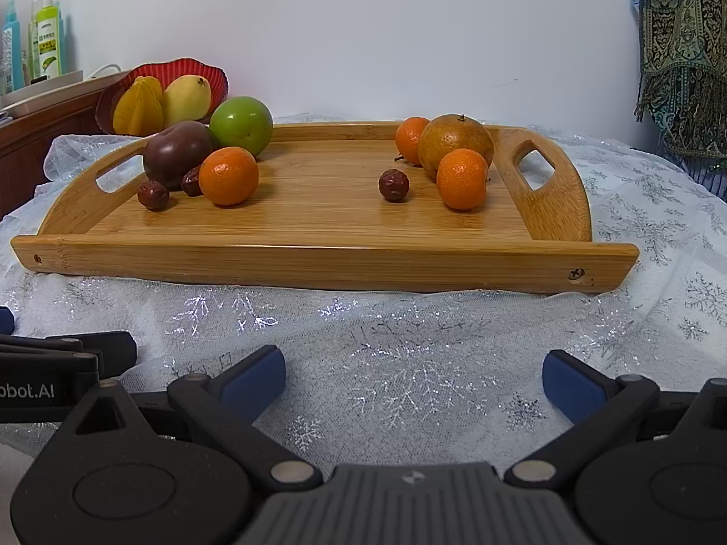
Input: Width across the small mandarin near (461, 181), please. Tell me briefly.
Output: 1.2 inches, roughly.
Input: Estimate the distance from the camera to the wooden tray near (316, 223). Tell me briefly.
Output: That's 9.3 inches.
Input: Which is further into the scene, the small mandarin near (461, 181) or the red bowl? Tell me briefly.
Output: It would be the red bowl.
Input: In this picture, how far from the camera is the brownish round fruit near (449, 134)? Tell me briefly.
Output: 10.5 inches.
